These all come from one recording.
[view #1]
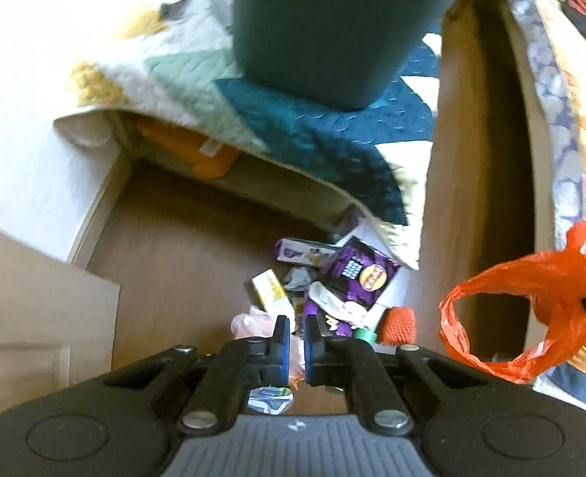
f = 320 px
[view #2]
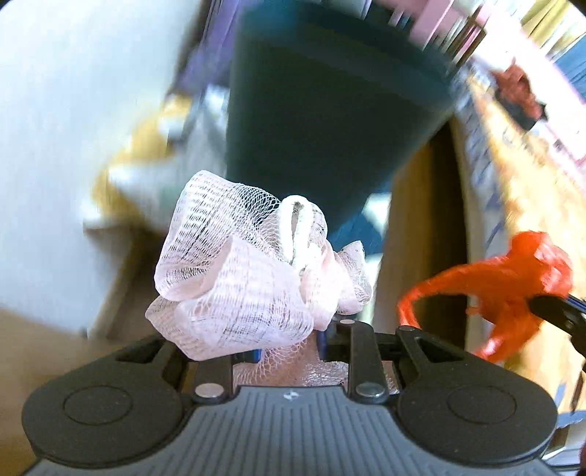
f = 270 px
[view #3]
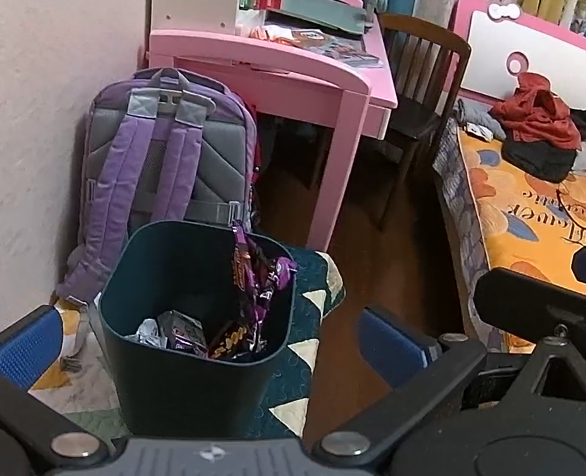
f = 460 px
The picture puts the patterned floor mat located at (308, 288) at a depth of 96.4 cm.
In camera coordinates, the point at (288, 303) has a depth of 54.8 cm.
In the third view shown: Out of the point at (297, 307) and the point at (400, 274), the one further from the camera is the point at (400, 274).
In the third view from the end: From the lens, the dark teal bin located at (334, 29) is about 25.7 cm away.
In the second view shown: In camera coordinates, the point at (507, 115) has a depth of 101.9 cm.
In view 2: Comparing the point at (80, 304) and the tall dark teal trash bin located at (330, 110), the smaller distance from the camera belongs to the tall dark teal trash bin located at (330, 110).
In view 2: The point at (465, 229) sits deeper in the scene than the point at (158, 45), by 70.5 cm.
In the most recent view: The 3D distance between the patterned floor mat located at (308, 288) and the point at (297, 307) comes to 6.5 cm.
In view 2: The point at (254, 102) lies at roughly 21.9 cm from the camera.
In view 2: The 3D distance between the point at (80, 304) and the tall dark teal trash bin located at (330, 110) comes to 59.4 cm.
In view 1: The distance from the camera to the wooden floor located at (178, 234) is 64.2 cm.
